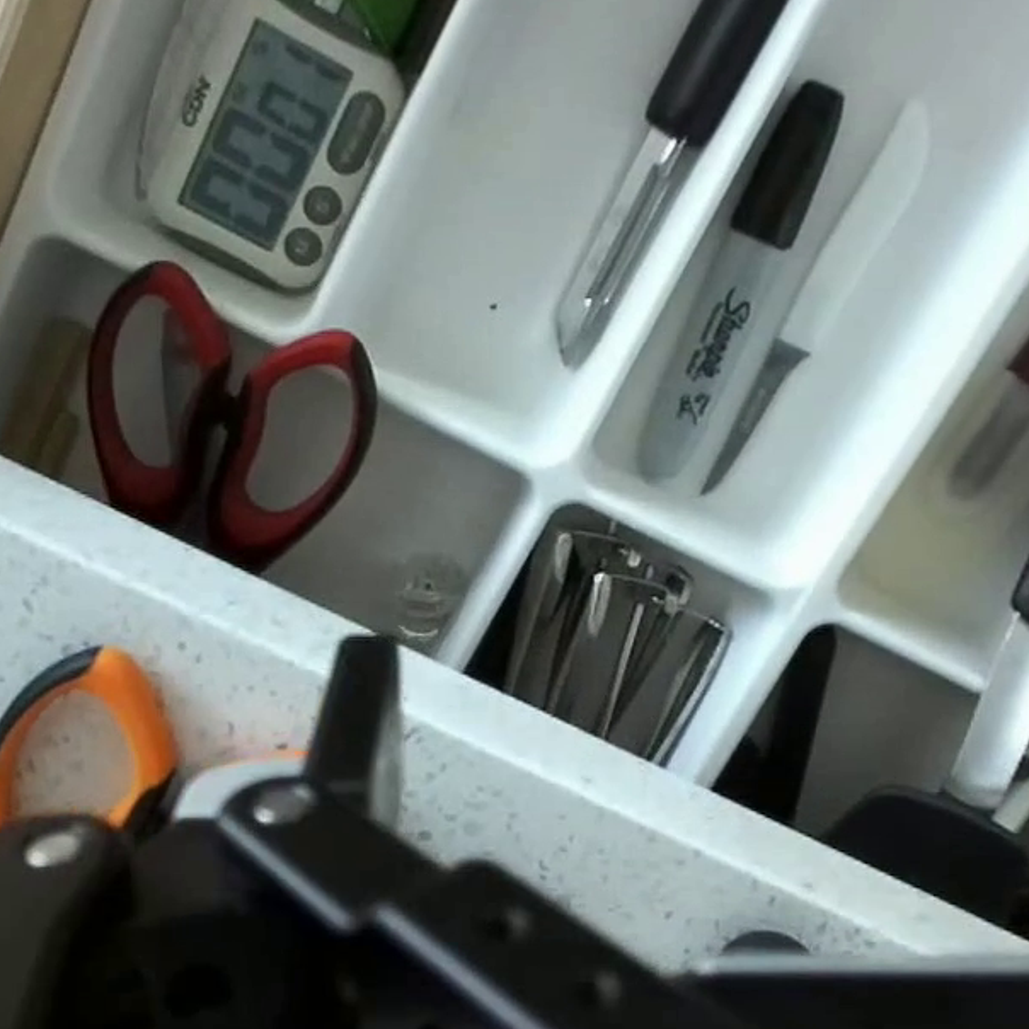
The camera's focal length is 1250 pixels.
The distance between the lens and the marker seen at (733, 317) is 419 millimetres.
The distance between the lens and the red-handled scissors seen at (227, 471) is 405 millimetres.
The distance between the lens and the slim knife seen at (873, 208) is 418 millimetres.
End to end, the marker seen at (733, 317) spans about 138 millimetres.
